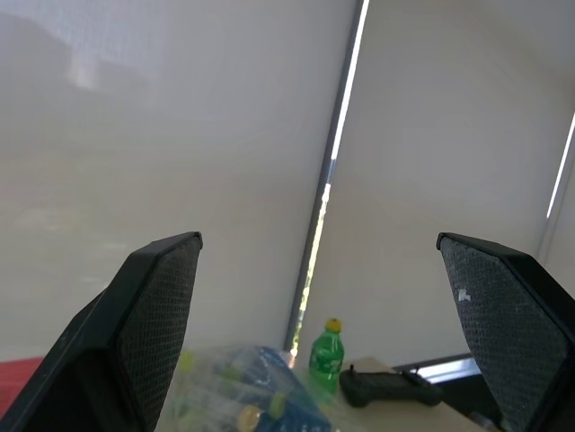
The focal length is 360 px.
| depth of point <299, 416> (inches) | 19.4 |
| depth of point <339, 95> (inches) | 34.0 |
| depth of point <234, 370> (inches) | 21.4 |
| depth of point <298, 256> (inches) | 36.0 |
